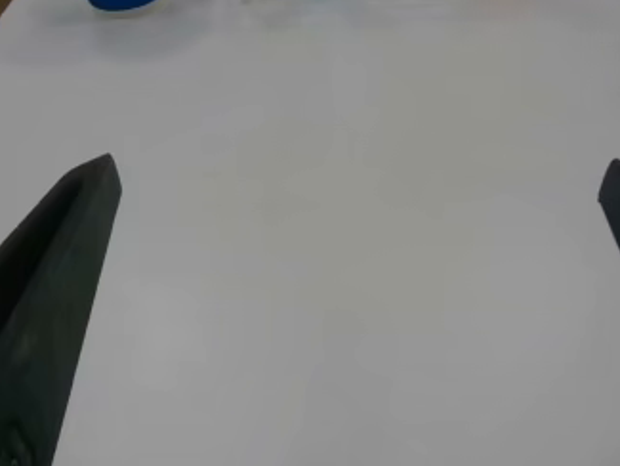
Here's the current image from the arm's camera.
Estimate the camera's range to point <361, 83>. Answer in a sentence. Point <361, 83> sits 40.3 centimeters from the camera.
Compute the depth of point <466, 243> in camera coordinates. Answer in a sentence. Looking through the camera, point <466, 243> is about 30.3 centimeters away.
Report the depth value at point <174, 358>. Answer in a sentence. Point <174, 358> has a depth from the camera of 26.5 centimeters.
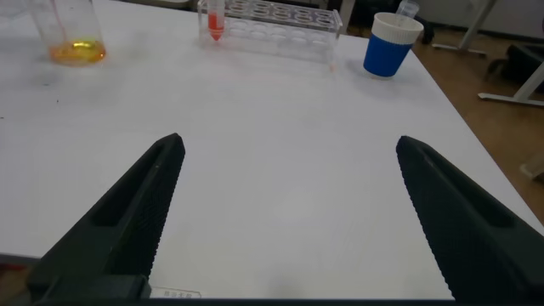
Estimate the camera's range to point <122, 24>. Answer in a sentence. Point <122, 24> sits 52.8 centimeters from the camera.
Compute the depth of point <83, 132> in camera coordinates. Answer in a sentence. Looking through the camera, point <83, 132> is about 31.1 centimeters away.
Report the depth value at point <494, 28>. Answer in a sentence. Point <494, 28> has a depth from the camera of 324.3 centimeters.
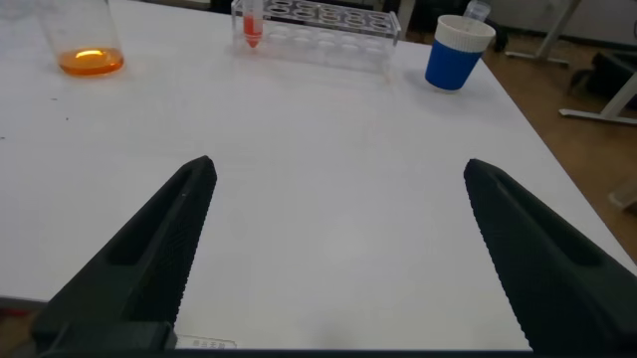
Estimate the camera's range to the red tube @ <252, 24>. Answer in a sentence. The red tube @ <252, 24> sits 46.2 centimeters from the camera.
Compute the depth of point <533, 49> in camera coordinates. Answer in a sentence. Looking through the camera, point <533, 49> is about 294.3 centimeters away.
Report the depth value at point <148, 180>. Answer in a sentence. Point <148, 180> has a depth from the camera of 29.6 centimeters.
